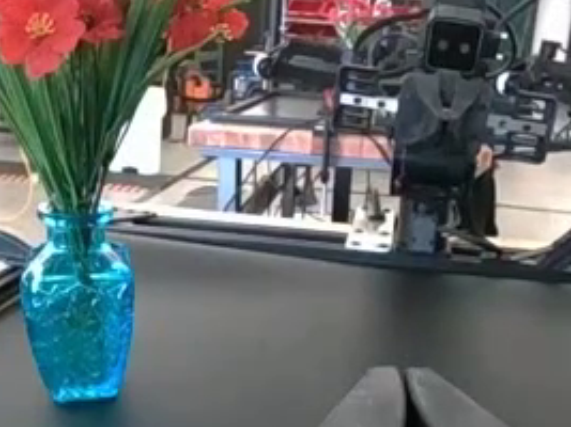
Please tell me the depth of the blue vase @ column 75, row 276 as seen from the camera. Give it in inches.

Approx. 17.0 in

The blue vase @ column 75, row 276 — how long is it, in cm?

Approx. 12.5 cm

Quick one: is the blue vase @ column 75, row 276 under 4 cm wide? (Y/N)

N

